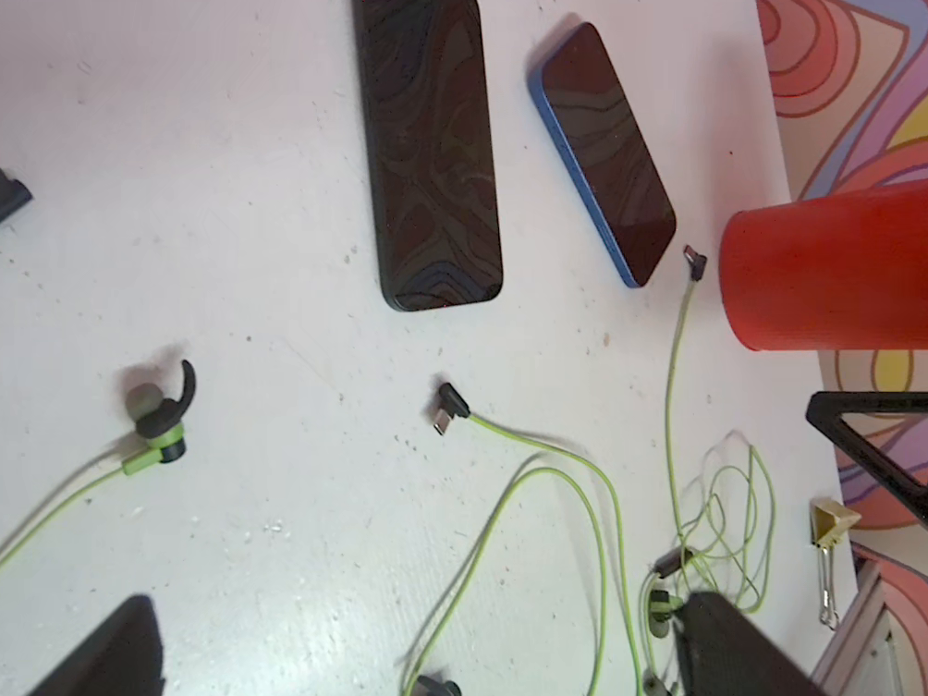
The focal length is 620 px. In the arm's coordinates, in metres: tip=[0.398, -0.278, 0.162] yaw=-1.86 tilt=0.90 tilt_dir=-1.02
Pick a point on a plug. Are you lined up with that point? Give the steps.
Plug: pixel (1, 195)
Spot straight below the gripper: (139, 502)
Error right in the image ≈ -0.047 m
Error up in the image ≈ 0.087 m
Image right, in the arm's axes = (cos(yaw), sin(yaw)) = (cos(-1.86), sin(-1.86)) = (-0.285, -0.958)
Image up, in the arm's axes = (-sin(yaw), cos(yaw)) = (0.958, -0.285)
Move = error right × image right + error up × image up = -0.047 × (-0.285, -0.958) + 0.087 × (0.958, -0.285) = (0.097, 0.020) m
New position = tip + move = (0.398, -0.278) + (0.097, 0.020) = (0.495, -0.258) m
Distance to move = √(0.097² + 0.020²) = 0.099 m
Lined up (within 0.02 m)? 0.099 ≥ 0.02, so no
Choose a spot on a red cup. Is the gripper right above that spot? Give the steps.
Red cup: pixel (863, 269)
Spot straight below the gripper: (139, 502)
Error right in the image ≈ 0.408 m
Error up in the image ≈ 0.103 m
Image right, in the arm's axes = (cos(yaw), sin(yaw)) = (cos(-1.86), sin(-1.86)) = (-0.285, -0.958)
Image up, in the arm's axes = (-sin(yaw), cos(yaw)) = (0.958, -0.285)
Move = error right × image right + error up × image up = 0.408 × (-0.285, -0.958) + 0.103 × (0.958, -0.285) = (-0.018, -0.420) m
New position = tip + move = (0.398, -0.278) + (-0.018, -0.420) = (0.380, -0.698) m
Distance to move = √((-0.018)² + (-0.420)²) = 0.420 m
Lined up (within 0.02 m)? 0.420 ≥ 0.02, so no
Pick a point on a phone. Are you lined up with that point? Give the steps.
Phone: pixel (420, 42)
Spot straight below the gripper: (139, 502)
Error right in the image ≈ 0.110 m
Error up in the image ≈ 0.185 m
Image right, in the arm's axes = (cos(yaw), sin(yaw)) = (cos(-1.86), sin(-1.86)) = (-0.285, -0.958)
Image up, in the arm's axes = (-sin(yaw), cos(yaw)) = (0.958, -0.285)
Move = error right × image right + error up × image up = 0.110 × (-0.285, -0.958) + 0.185 × (0.958, -0.285) = (0.146, -0.158) m
New position = tip + move = (0.398, -0.278) + (0.146, -0.158) = (0.544, -0.436) m
Distance to move = √(0.146² + (-0.158)²) = 0.215 m
Lined up (within 0.02 m)? 0.215 ≥ 0.02, so no
